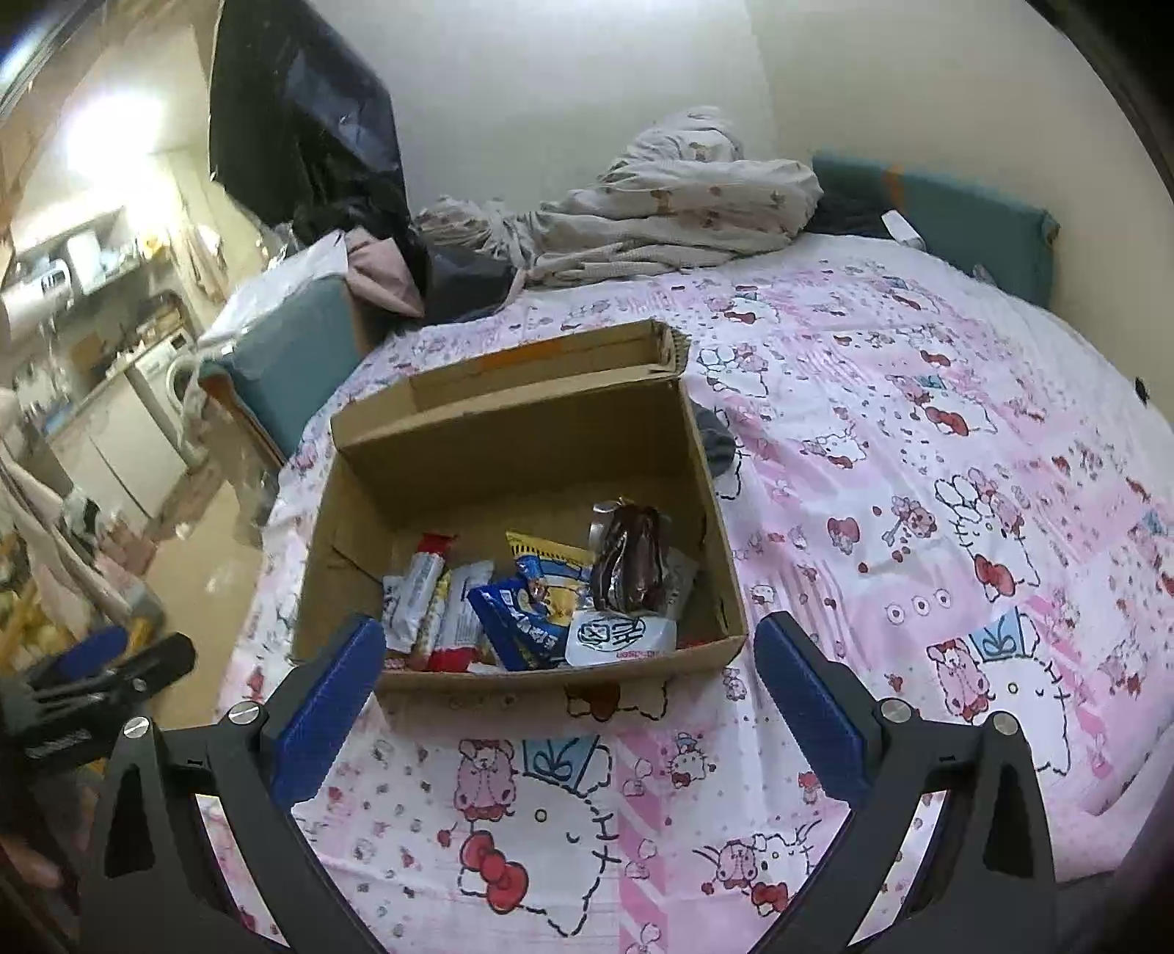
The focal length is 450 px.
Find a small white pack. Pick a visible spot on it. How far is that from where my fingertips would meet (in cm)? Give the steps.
Where the fingertips would meet: at (572, 613), depth ≈ 12.9 cm
Small white pack: at (621, 635), depth ≈ 28.3 cm
Ahead = object depth - fingertip depth = 28.3 - 12.9 = 15.4 cm
Right of the fingertips ≈ 3.3 cm
Down from the fingertips ≈ 6.0 cm
Distance = sqrt(ahead^2 + right^2 + down^2) = sqrt(15.4^2 + 3.3^2 + 6.0^2) = 16.9 cm
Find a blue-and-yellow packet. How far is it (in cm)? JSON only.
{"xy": [529, 610], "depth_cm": 28.7}
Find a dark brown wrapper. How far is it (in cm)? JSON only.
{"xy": [632, 558], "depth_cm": 31.6}
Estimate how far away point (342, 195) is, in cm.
87.9
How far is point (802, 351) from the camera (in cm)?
51.4
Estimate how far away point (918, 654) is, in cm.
21.8
